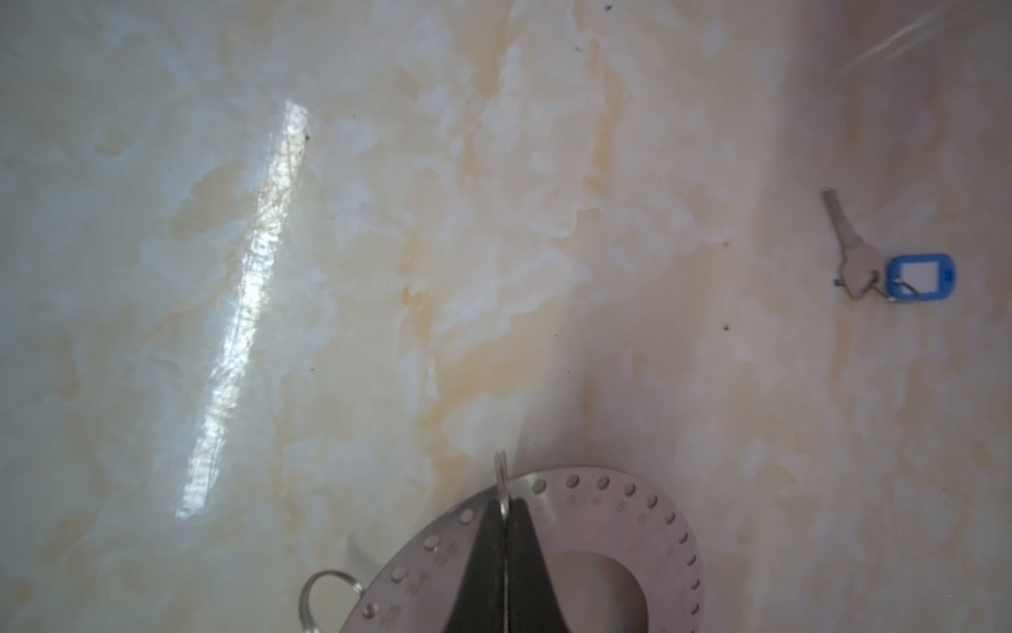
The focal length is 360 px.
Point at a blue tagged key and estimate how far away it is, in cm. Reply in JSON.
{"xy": [918, 275], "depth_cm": 17.7}
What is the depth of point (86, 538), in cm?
10.6
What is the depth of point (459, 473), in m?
0.130
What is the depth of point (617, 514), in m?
0.131
